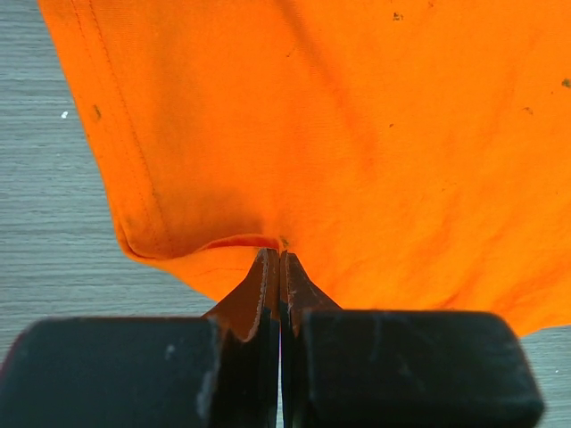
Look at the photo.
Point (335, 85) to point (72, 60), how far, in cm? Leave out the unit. 11.1
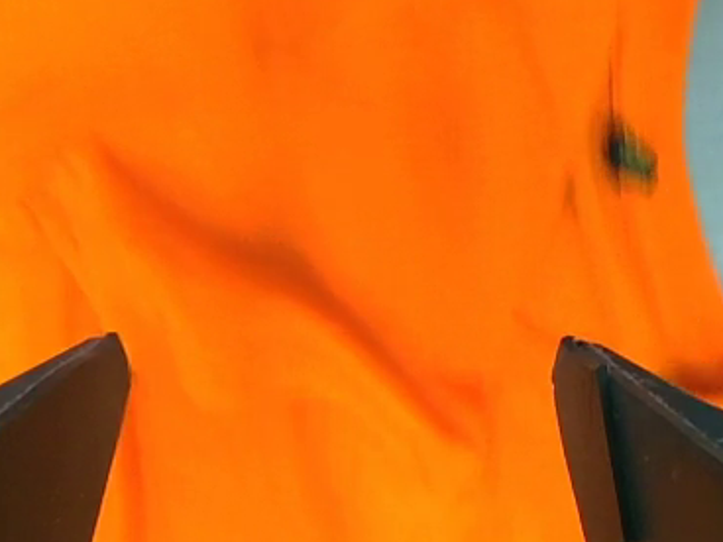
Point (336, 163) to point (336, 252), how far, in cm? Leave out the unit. 2.9
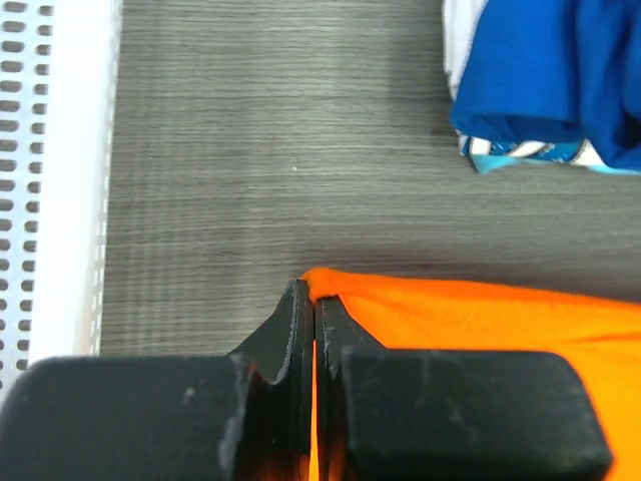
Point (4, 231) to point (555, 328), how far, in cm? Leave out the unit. 27.4
